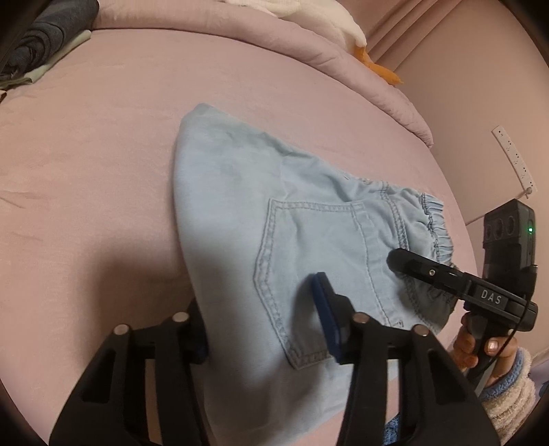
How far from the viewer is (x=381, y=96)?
478 millimetres

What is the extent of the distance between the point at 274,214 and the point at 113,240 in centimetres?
10.3

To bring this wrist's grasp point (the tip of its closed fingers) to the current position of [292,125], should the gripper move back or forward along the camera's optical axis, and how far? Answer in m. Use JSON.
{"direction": "forward", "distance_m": 0.103}

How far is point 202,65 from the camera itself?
0.709 feet

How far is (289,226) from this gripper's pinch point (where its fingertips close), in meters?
0.035

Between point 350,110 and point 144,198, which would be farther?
point 350,110

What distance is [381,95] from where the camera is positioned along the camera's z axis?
1.565 ft

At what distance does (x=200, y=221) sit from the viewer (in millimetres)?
110

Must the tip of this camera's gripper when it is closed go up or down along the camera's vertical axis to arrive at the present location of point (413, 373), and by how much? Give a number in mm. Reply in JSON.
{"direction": "down", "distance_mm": 18}

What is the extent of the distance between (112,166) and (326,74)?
0.506 meters

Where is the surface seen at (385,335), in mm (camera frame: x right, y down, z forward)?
(43, 43, 65)

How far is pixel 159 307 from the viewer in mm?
97

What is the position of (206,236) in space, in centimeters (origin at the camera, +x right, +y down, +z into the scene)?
(-3.6, 0.7, 10.7)

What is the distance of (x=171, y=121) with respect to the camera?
0.154 m

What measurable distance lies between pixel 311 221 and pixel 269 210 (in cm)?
3.2

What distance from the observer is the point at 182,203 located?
114 millimetres

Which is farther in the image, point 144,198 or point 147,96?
point 147,96

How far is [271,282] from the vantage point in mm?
110

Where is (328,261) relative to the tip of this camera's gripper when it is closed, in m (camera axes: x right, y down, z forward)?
(0.036, -0.010, 0.005)

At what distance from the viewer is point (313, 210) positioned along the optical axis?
0.485 ft

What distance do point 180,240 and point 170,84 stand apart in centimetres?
18.7

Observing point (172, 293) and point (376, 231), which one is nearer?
point (172, 293)

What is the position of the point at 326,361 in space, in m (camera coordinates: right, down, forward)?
(0.030, 0.079, 0.099)

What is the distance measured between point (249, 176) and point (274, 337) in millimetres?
98

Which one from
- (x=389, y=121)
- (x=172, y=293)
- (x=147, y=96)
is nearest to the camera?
(x=172, y=293)

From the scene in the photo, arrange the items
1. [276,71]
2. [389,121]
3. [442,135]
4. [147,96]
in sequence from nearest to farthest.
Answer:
1. [147,96]
2. [276,71]
3. [389,121]
4. [442,135]

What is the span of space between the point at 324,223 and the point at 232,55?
1.083 ft
